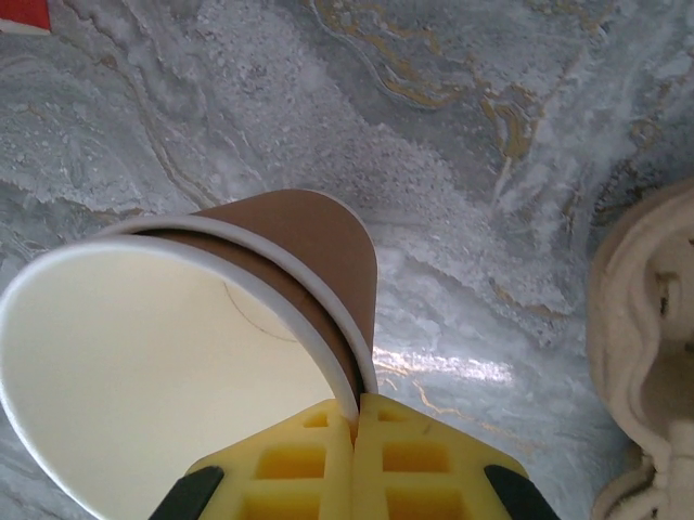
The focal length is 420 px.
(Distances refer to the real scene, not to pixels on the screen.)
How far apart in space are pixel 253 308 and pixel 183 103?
125 mm

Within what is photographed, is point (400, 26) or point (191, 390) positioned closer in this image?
point (191, 390)

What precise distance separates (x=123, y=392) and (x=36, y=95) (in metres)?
0.21

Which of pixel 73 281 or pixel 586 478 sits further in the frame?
pixel 586 478

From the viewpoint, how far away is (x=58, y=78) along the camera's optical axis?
232 millimetres

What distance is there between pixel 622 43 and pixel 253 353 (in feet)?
0.60

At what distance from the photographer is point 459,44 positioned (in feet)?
0.58

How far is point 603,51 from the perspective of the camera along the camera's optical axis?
0.543 feet

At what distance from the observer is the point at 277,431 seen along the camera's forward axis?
75 millimetres

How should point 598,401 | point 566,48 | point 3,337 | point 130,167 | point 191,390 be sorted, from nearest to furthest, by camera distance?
point 3,337 → point 191,390 → point 566,48 → point 598,401 → point 130,167

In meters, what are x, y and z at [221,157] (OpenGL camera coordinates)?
(-0.066, 0.054, -0.221)

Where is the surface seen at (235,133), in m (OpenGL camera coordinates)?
(-0.057, 0.065, -0.215)

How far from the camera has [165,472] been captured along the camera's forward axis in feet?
0.40

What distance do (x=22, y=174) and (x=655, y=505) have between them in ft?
1.19

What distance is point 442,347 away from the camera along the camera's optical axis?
0.22m

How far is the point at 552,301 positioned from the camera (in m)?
0.20

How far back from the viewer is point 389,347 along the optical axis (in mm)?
228

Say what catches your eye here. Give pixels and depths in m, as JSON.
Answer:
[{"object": "small brown paper cup", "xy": [217, 325], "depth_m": 0.150}]
